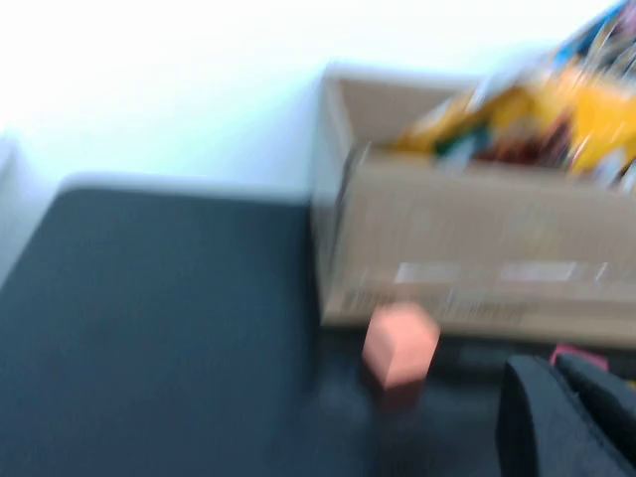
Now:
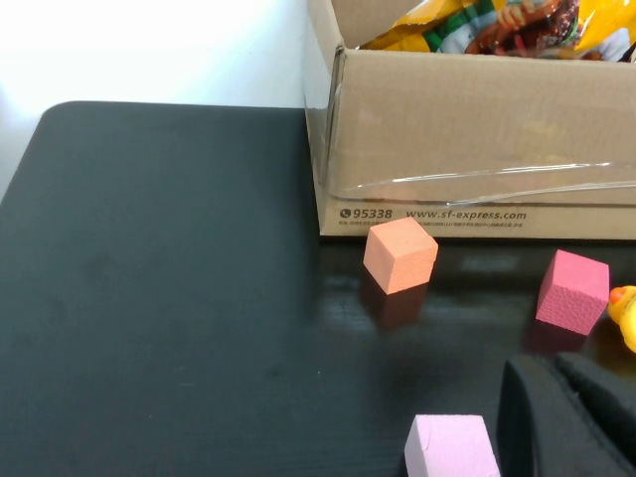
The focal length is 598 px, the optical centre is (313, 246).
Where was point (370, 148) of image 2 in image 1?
[377, 241]
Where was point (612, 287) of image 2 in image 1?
hidden
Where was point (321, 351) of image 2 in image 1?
[319, 434]
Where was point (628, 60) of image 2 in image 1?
[619, 179]
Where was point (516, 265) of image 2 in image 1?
hidden
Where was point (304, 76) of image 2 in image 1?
[317, 166]
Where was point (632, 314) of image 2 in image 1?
hidden
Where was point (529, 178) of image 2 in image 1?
[524, 279]
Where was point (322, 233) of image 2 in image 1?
[326, 316]
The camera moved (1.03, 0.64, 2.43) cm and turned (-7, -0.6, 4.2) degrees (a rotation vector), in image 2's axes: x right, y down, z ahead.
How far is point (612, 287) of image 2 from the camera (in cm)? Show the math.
Match in image 1: hidden, so can't triangulate
Depth by eye ≈ 45.8 cm
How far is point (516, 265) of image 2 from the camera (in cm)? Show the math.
Match in image 1: hidden, so can't triangulate
Depth by eye ≈ 46.6 cm
